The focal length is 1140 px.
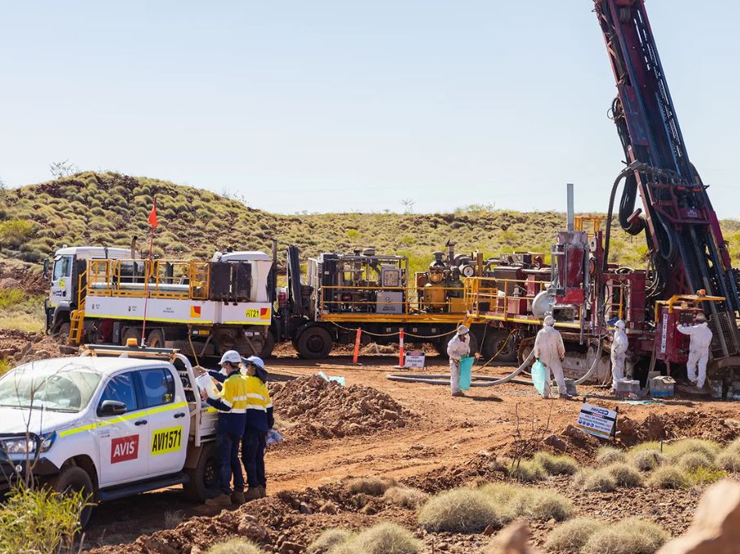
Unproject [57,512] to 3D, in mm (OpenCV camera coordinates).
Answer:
(-2280, 1720, 8458)

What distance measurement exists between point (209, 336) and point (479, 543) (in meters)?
16.4

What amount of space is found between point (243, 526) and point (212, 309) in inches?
623

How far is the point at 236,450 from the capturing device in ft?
39.1

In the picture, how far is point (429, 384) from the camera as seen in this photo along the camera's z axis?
2363 centimetres

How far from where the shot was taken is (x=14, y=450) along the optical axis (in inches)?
394

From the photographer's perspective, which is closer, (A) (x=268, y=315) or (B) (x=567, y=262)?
(B) (x=567, y=262)

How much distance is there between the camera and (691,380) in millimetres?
20656

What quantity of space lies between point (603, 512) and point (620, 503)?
1.71 ft

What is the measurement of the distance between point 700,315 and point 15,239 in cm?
4306

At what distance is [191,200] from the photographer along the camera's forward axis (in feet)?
239

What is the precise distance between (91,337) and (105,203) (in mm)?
41176

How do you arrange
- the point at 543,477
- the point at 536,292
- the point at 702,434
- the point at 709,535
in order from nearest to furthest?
the point at 709,535, the point at 543,477, the point at 702,434, the point at 536,292

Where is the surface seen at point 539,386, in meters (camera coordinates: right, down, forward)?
(3.15, 2.04, 21.10)

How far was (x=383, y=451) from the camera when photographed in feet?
51.3

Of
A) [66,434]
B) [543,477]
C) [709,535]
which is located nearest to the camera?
[709,535]

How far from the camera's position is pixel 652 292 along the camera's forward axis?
21848 millimetres

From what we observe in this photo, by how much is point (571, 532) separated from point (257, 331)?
55.1ft

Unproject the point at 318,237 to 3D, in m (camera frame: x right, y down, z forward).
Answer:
(-3.18, -2.45, 71.14)

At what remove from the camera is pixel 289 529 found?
34.4 ft

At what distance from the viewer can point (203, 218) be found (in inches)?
2731

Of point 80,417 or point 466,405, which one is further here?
point 466,405

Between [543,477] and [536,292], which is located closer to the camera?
[543,477]
